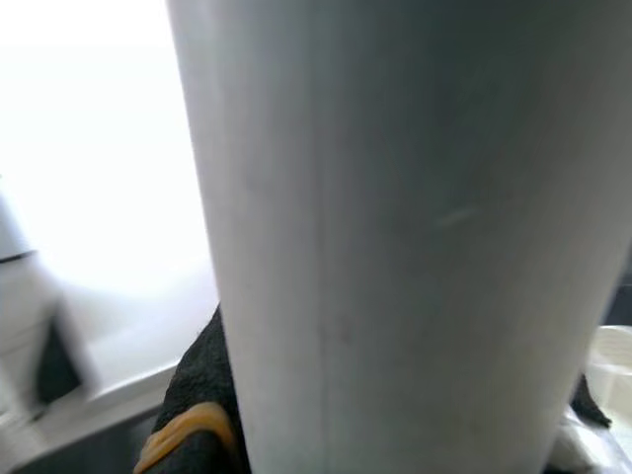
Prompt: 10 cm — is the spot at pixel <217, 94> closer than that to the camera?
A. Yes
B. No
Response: A.

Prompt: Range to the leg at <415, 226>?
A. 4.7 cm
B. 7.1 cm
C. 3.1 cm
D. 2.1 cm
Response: A.

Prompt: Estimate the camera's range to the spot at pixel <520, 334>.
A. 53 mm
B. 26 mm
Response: A.

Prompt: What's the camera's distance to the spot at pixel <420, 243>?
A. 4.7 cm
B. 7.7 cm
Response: A.

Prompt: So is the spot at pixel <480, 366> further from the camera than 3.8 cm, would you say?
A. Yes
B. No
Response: A.

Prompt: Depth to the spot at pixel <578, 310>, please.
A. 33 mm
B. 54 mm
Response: B.

